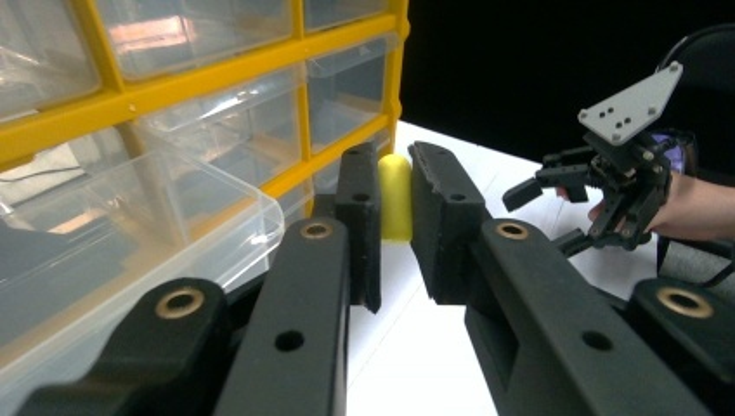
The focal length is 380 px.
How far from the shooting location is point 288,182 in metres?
0.293

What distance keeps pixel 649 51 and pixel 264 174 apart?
0.906 m

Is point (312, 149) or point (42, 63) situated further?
point (312, 149)

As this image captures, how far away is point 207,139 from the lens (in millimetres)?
225

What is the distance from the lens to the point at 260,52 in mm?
229

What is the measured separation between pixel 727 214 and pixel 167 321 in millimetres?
454

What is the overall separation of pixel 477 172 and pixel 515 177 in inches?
2.11

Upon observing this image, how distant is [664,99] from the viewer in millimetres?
288

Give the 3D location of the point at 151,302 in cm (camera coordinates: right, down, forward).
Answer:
(-3.6, 1.6, 6.2)

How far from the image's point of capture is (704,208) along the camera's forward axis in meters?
0.336

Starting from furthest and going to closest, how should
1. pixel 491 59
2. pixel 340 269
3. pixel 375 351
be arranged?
pixel 491 59 → pixel 375 351 → pixel 340 269

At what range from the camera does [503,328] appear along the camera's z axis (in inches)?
3.12

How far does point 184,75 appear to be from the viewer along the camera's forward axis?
19.4 cm

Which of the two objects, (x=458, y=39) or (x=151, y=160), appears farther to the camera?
(x=458, y=39)

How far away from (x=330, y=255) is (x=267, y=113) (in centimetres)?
21.3

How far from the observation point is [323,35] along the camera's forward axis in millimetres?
267

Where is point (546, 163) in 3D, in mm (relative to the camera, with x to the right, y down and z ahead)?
(188, -47, 394)

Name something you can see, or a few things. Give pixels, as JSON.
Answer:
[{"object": "small yellow foam plug", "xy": [396, 198]}, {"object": "clear plastic drawer", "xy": [130, 234]}]
